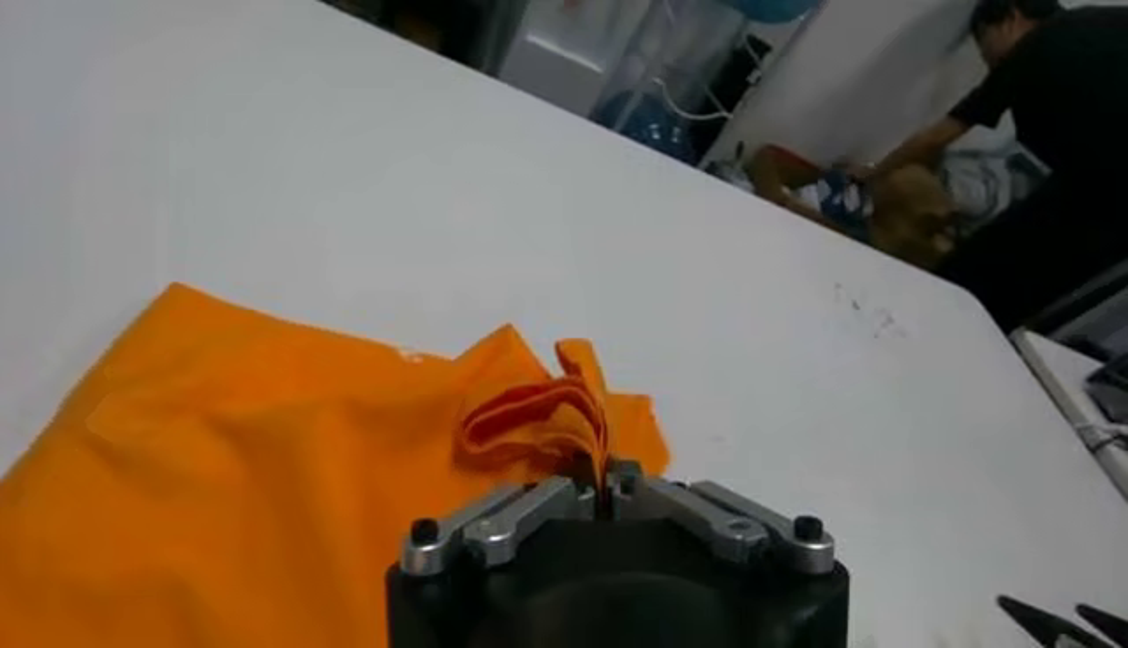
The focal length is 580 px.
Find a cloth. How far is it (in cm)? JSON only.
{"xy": [240, 460], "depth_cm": 24.2}
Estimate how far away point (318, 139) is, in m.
0.41
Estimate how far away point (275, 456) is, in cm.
24.3
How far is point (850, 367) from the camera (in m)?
0.56
